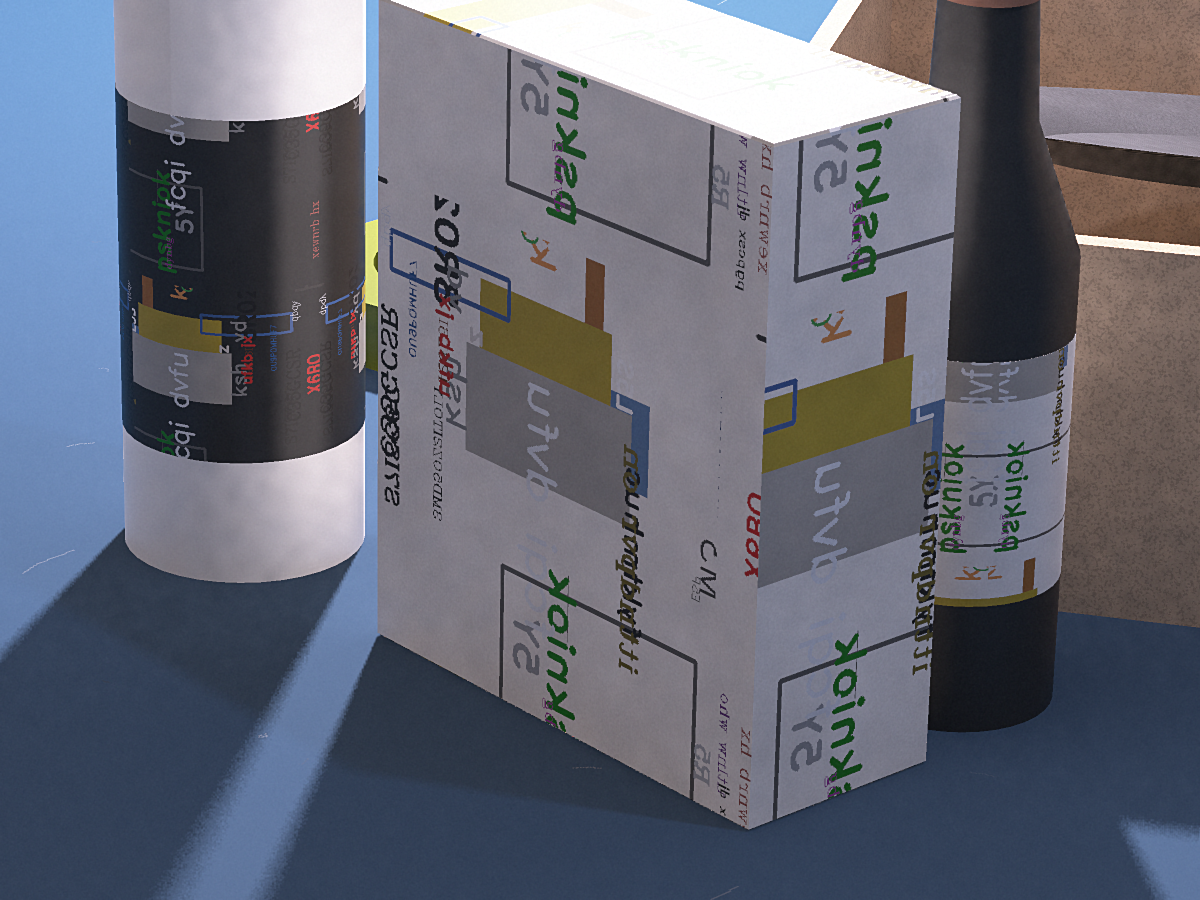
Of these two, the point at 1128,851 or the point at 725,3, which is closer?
the point at 1128,851

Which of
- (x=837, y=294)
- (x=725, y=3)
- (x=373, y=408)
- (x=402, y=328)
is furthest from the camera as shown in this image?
(x=725, y=3)

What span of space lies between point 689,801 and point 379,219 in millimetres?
194

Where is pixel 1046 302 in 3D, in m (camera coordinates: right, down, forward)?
(0.125, -0.041, 1.271)

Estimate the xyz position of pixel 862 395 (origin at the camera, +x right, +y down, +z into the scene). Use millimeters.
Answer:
(71, -15, 1230)

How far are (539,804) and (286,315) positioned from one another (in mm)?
192

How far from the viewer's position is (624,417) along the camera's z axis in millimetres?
1252

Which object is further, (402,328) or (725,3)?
(725,3)

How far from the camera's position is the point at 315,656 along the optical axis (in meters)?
1.354

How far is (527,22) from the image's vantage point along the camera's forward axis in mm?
1272

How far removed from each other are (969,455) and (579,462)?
0.111m

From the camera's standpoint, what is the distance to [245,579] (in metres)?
1.402

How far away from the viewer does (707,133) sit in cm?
119.6

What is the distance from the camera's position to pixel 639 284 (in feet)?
4.046

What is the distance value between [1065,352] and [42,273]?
19.63 inches

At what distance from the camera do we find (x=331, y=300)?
54.36 inches

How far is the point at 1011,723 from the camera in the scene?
1.319 metres

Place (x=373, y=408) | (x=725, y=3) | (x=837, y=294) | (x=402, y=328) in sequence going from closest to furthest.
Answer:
(x=837, y=294)
(x=402, y=328)
(x=373, y=408)
(x=725, y=3)

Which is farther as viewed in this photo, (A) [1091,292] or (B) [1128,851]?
(A) [1091,292]

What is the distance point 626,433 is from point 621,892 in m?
0.128

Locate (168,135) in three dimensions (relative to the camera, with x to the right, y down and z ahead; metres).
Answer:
(-0.129, -0.094, 1.352)

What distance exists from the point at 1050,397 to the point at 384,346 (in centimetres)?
19.7

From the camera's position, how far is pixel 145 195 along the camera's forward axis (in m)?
1.365
